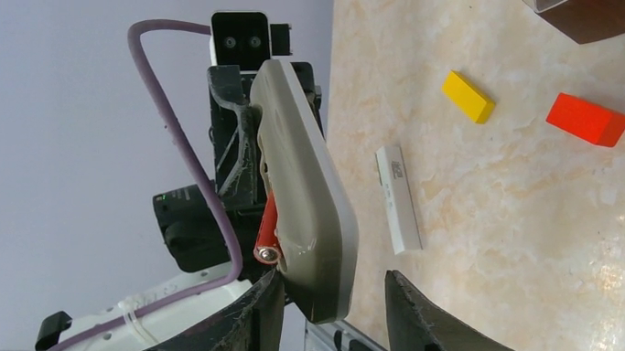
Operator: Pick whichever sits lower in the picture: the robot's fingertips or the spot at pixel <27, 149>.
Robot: The robot's fingertips.
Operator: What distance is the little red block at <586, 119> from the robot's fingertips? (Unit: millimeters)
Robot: About 262 mm.
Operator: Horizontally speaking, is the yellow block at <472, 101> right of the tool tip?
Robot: Yep.
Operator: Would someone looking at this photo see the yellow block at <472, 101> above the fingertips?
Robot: Yep.
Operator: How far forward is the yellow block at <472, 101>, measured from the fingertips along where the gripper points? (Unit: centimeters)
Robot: About 28.9 cm.
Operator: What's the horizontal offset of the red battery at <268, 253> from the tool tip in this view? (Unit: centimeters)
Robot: Left: 2.3 cm.
